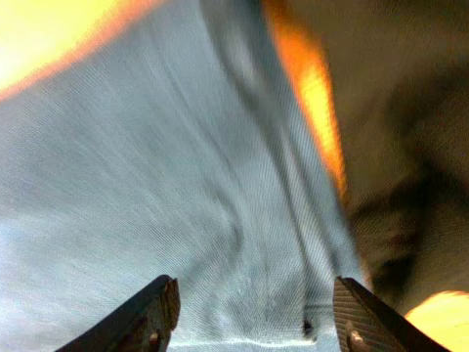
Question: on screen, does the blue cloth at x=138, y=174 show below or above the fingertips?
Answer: The blue cloth at x=138, y=174 appears above the fingertips in the image.

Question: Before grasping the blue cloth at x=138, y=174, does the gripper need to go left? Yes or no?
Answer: yes

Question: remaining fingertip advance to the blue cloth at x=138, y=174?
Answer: 62mm more.

